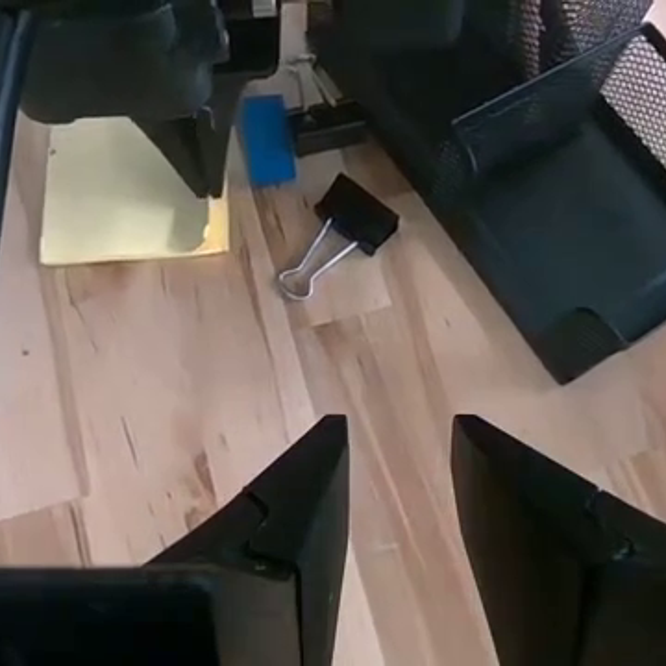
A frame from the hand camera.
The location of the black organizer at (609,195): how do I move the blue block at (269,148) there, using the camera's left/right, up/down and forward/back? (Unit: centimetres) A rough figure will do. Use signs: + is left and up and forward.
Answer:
[-15, -2, 1]
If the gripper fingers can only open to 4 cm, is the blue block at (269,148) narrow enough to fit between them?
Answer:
Yes
